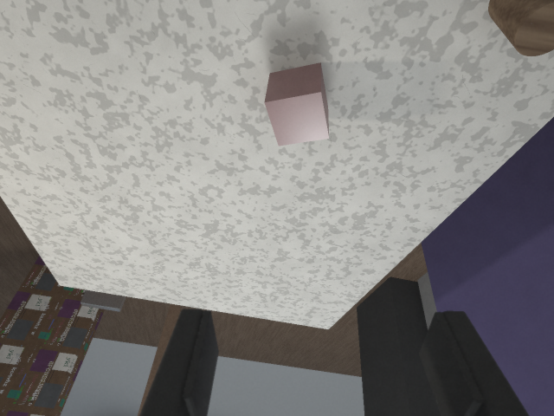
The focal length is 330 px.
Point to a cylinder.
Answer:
[525, 24]

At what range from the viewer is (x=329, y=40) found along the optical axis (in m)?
0.253

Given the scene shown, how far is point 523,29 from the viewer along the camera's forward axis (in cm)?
19.2

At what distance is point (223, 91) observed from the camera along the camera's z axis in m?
0.294

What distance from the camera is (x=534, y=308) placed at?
0.580m

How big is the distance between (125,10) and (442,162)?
312 mm

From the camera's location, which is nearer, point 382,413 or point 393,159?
point 393,159

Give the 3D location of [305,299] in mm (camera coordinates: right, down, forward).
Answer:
(52, 170, 617)

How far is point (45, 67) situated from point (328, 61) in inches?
9.65

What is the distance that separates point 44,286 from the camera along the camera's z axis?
2.263 metres

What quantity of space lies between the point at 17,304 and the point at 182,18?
2.621 meters

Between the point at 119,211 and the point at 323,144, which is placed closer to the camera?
the point at 323,144

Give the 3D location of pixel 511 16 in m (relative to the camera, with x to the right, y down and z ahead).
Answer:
(0.141, -0.115, 0.199)

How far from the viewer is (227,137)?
334 mm

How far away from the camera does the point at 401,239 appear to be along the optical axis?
446mm

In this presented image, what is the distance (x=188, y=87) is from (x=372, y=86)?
0.160 metres

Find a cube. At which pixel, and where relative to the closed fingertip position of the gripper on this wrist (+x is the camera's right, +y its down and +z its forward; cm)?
(298, 105), offset (0.3, -11.4, 15.1)

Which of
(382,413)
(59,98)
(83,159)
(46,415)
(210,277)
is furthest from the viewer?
(382,413)

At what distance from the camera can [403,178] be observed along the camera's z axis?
35.9 cm
